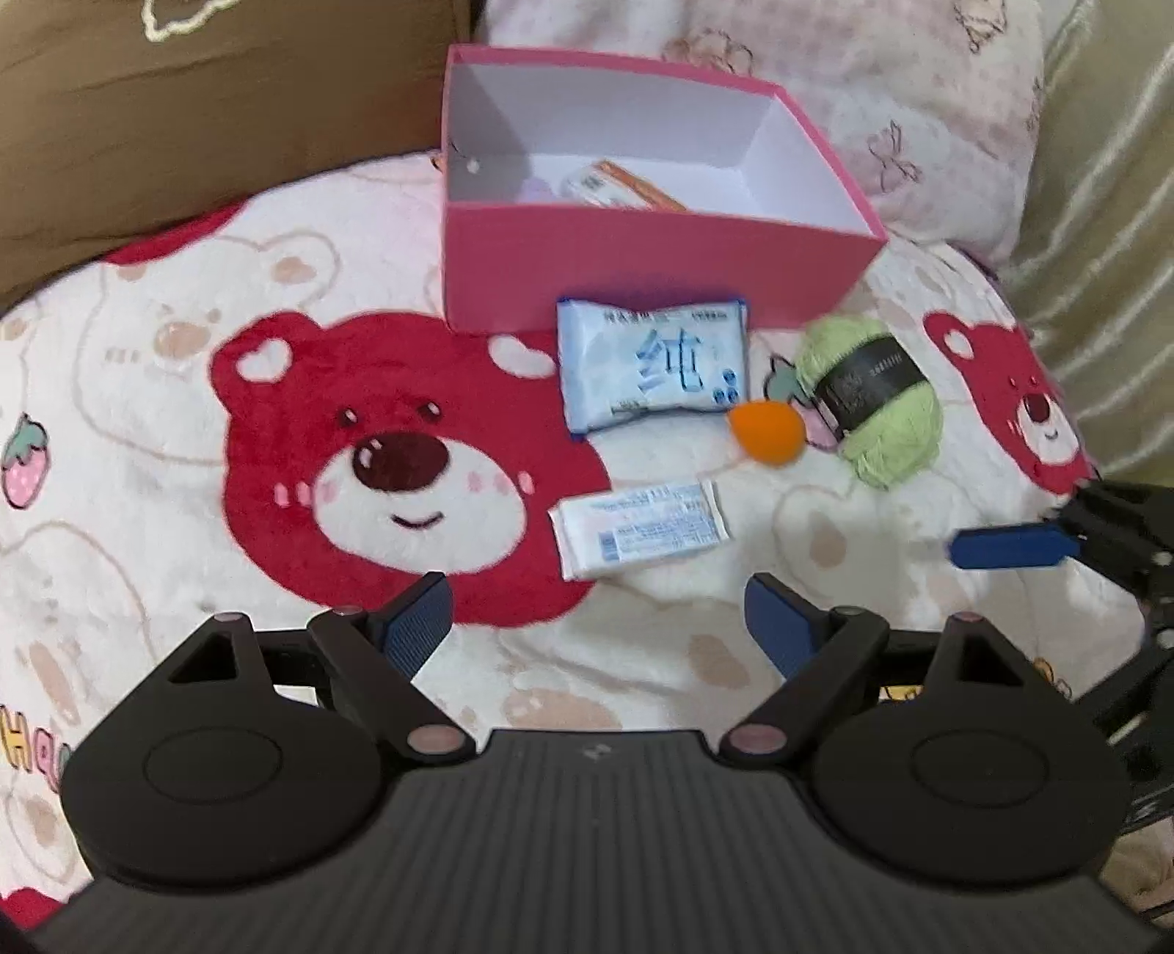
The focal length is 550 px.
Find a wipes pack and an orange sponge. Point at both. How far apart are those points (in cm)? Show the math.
Wipes pack: at (625, 365), depth ≈ 32.1 cm
Orange sponge: at (768, 428), depth ≈ 31.9 cm
Difference in the image plane ≈ 9.4 cm
Depth difference = 32.1 − 31.9 = 0.2 cm
Straight-line distance = √(difference in the image plane² + depth difference²) = √(9.4² + 0.2²) = 9.4 cm
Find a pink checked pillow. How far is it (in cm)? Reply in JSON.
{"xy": [923, 94], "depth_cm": 38.7}
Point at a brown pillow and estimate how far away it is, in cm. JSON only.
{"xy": [197, 130], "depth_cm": 28.3}
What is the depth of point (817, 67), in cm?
38.6
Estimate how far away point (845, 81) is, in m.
0.39
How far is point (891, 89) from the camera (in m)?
0.39
